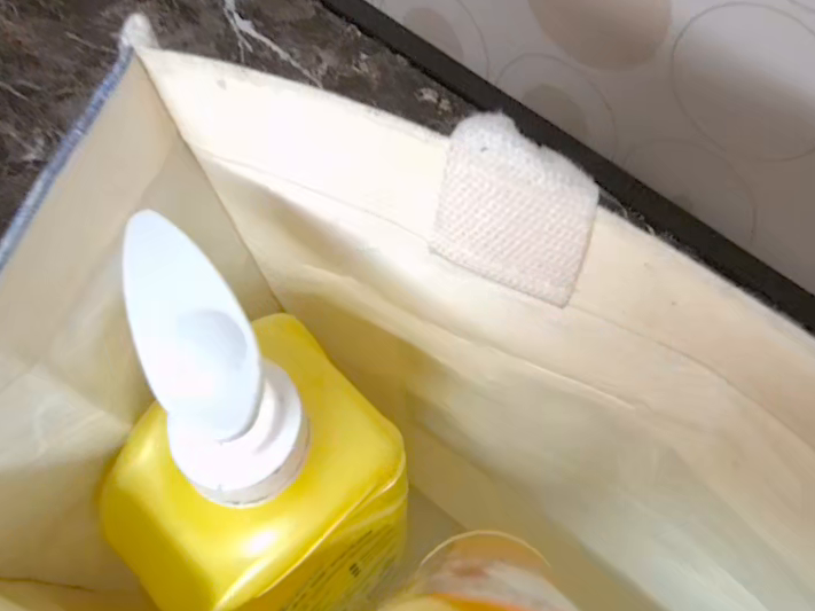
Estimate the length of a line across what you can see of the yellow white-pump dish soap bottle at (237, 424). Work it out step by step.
Physical size: about 8.7 cm
Edge pixels: (108, 542), (322, 348)
Size in the image = sqrt((322 - 108)^2 + (542 - 348)^2) = 289 px
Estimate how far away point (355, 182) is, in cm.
19.1
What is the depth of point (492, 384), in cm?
25.6
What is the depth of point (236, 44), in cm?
56.1
